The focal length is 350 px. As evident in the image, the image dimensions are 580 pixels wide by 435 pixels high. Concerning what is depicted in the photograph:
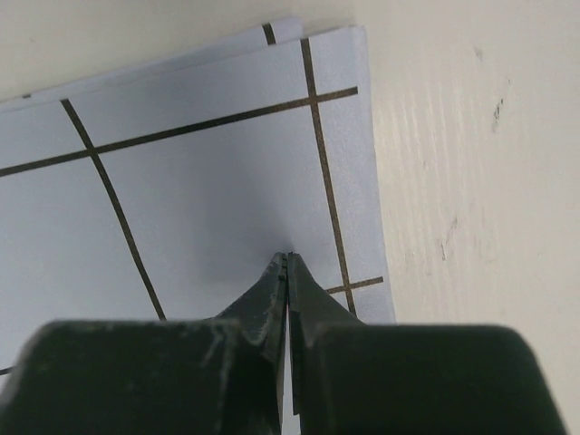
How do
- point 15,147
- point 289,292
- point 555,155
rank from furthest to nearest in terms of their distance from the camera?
point 555,155
point 15,147
point 289,292

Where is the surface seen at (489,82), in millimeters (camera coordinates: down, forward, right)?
(-54, 137, 78)

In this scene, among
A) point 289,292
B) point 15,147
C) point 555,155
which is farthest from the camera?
point 555,155

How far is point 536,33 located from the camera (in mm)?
133

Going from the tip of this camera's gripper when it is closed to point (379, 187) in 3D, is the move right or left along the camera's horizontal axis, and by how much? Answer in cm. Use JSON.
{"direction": "right", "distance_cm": 3.8}

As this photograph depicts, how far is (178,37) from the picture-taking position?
120 mm

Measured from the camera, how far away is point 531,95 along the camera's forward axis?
0.461ft

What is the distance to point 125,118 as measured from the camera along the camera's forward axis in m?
0.127

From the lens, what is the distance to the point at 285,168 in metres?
0.139

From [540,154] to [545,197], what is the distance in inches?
0.80

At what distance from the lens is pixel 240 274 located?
5.98 inches

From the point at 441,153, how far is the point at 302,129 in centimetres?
5.9

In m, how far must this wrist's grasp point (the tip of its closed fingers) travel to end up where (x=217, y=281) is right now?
0.032

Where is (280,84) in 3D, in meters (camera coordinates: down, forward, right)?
(-0.049, 0.128, -0.004)

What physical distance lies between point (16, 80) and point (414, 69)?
141mm

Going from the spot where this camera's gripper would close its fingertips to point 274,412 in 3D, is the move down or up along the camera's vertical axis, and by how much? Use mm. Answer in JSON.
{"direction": "down", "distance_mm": 20}

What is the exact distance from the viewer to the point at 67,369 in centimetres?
3.1

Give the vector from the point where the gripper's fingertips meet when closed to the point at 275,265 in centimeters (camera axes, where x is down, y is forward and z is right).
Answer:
(-0.1, -2.1, -0.4)

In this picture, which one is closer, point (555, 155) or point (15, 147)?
point (15, 147)

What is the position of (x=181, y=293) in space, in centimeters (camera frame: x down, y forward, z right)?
(3.2, 15.2, -4.7)

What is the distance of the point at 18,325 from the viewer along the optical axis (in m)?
0.151

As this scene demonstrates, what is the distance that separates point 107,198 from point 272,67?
3.15 inches

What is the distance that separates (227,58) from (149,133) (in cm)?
3.9

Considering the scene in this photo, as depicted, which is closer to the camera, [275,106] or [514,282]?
[275,106]

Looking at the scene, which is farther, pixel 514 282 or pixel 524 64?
pixel 514 282

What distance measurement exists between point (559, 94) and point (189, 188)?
0.153m

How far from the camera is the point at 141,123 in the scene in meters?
0.128
